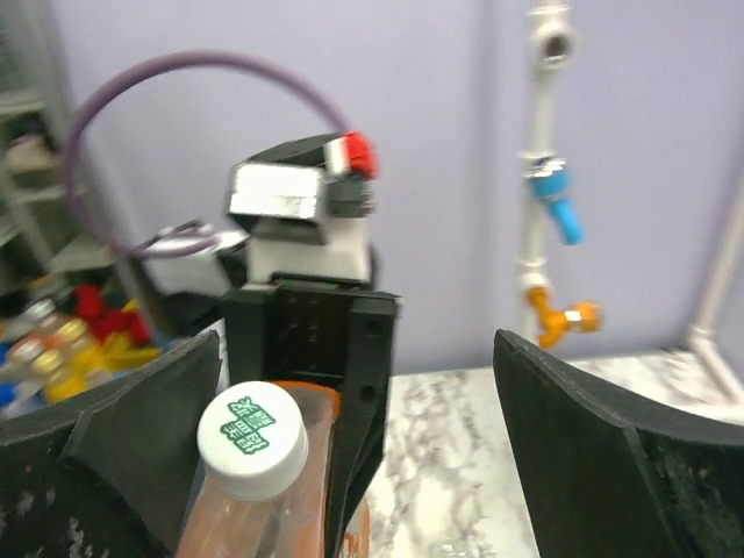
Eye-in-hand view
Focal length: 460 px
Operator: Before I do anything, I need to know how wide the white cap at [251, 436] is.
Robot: 2.8 cm
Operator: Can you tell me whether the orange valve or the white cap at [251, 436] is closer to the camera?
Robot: The white cap
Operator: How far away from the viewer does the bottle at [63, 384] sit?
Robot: 74.1 cm
